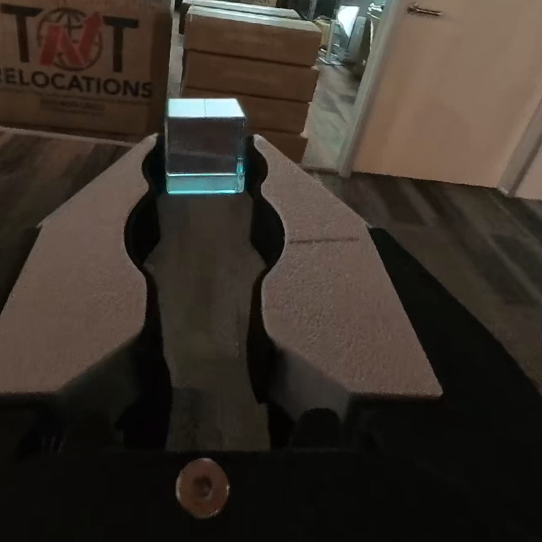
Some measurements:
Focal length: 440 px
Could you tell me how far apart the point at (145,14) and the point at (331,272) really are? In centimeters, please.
Just about 238.9 centimeters.
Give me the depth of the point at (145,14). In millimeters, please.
The point at (145,14) sits about 1975 millimeters away.
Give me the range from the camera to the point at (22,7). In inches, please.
Somewhere near 72.2 inches.
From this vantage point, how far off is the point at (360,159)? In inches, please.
About 100.2 inches.
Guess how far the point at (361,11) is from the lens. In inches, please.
162.6 inches or so.
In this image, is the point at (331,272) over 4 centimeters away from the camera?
yes
